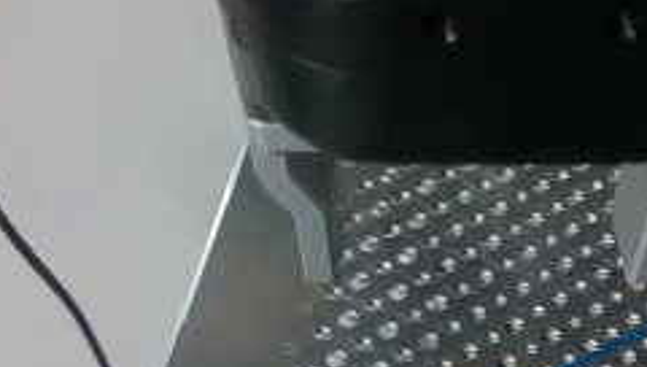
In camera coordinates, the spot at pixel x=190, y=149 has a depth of 41 centimeters.
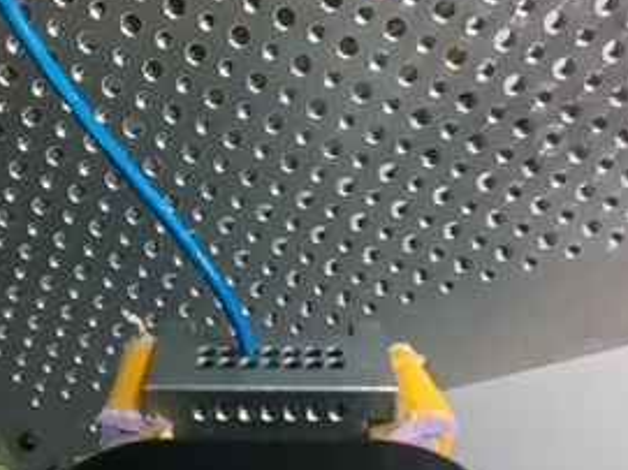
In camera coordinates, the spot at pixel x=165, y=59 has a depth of 29 centimeters.
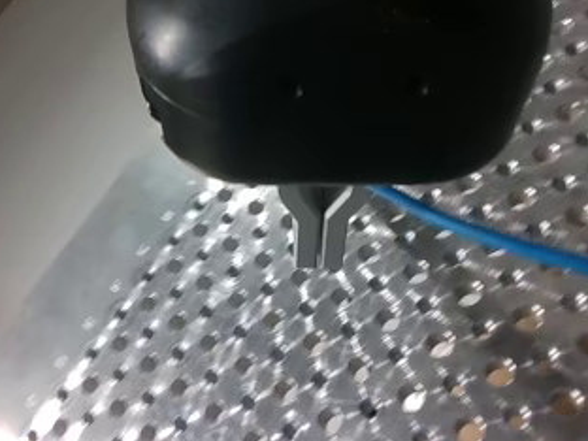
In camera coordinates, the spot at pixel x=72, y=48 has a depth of 180 centimeters.
